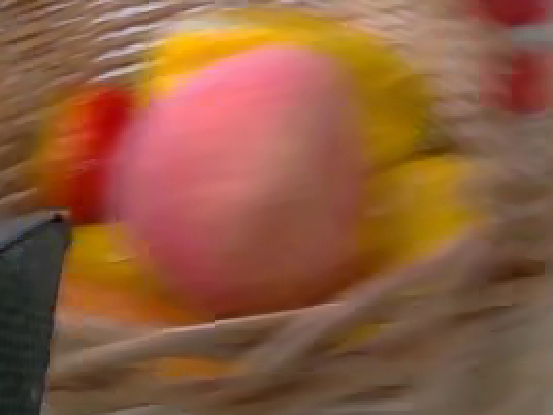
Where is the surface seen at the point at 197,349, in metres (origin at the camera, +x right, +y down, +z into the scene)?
(-0.012, 0.021, 0.121)

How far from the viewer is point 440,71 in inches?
10.21

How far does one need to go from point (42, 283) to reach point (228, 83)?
0.121 m

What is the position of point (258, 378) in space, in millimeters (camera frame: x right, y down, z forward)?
(-3, 26, 122)

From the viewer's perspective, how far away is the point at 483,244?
5.32 inches

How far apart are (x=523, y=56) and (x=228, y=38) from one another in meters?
0.146

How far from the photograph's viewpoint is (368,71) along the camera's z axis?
257 millimetres

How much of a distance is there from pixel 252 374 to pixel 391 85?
0.511 ft

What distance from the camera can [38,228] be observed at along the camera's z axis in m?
0.093

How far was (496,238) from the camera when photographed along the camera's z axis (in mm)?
136

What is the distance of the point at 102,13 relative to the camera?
0.284 meters

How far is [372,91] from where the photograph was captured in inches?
9.95

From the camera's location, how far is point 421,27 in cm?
26.3

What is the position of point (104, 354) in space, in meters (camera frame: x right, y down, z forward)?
(-0.026, 0.022, 0.121)

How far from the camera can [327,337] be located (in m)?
0.124
